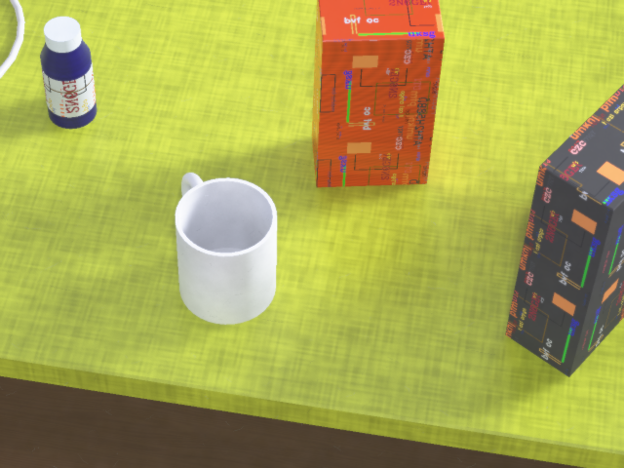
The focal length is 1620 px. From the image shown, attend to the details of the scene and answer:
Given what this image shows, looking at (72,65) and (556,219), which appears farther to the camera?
(72,65)

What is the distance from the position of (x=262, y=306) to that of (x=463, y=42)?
36.2 cm

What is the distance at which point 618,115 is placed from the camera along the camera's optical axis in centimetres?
116.5

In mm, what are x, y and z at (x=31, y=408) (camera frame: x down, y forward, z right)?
(224, 2085, -361)

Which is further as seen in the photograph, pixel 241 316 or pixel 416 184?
pixel 416 184

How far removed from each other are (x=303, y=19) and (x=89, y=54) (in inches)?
9.15

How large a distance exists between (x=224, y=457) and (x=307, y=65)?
72.5cm

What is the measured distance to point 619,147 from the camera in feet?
3.757

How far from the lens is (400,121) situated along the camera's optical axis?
132.5cm

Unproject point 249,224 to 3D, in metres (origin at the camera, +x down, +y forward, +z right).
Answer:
(-0.007, 1.306, -0.051)

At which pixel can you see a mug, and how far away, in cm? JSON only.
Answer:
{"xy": [225, 229], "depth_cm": 131.7}

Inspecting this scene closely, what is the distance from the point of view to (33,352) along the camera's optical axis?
1269 millimetres

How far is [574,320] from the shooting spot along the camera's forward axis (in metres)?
1.216

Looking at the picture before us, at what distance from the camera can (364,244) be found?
1.346 m

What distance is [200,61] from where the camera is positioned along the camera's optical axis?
1.476 m

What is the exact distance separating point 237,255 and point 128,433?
89.1 centimetres

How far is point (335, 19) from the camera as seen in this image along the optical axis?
49.79 inches

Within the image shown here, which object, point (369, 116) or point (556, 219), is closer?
point (556, 219)
